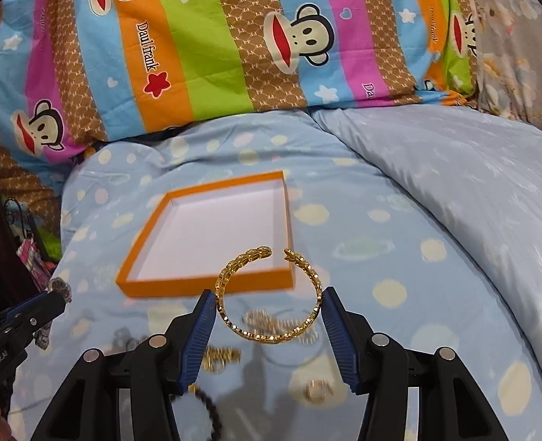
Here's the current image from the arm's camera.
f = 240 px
Input: Roughly how far is the point at <375, 138> from the gold watch at <221, 358> in the actual scene, in cm?
Output: 44.5
Input: How far apart, point to point, are the point at <233, 419> and the point at <266, 121>, in cm?
Output: 54.0
Input: When you look at this photo, can you tell me which of the two, the gold watch at <221, 358> or the point at <262, 149>, is positioned farther away from the camera that took it?
Output: point at <262, 149>
Input: Could you check which is nearer to the camera, the point at <356, 143> or the point at <233, 419>?
Output: point at <233, 419>
Input: The point at <266, 121> — depth, in cm?
Output: 51.9
Input: What's the depth of the point at <177, 268> in this frame, in cm?
Output: 28.1
Input: What's the distance to the point at <203, 261> from the camera position, in cm?
Output: 28.2
